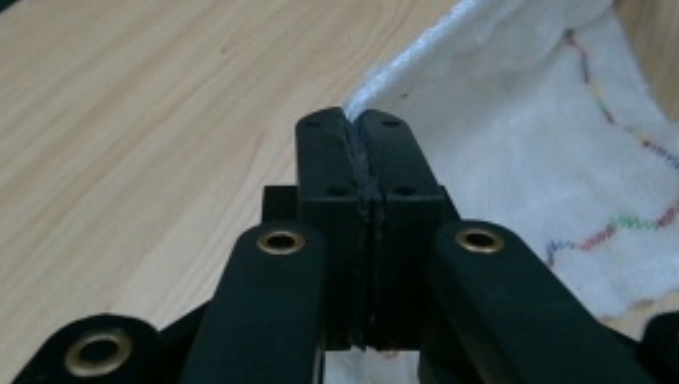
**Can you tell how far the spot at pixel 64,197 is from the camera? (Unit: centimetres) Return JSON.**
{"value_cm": 27.0}

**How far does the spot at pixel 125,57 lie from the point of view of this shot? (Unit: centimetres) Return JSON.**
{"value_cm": 33.4}

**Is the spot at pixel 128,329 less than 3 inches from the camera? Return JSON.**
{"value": true}

